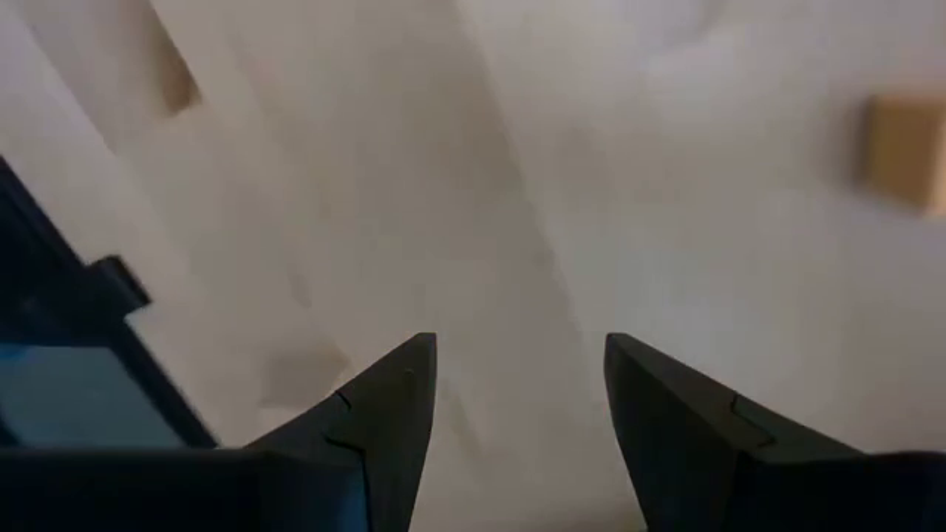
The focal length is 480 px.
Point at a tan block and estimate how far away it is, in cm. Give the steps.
Position in the image: (905, 148)
Opposite edges: (901, 95), (901, 203)
Span in pixels = 203 - 95 = 108 px
Actual span ~ 3.1 cm
Depth = focal length * actual span / span in pixels = 480 * 3.1 / 108 = 13.8 cm
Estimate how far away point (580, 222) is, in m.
0.169
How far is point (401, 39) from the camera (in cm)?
15.2
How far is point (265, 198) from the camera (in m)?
0.179
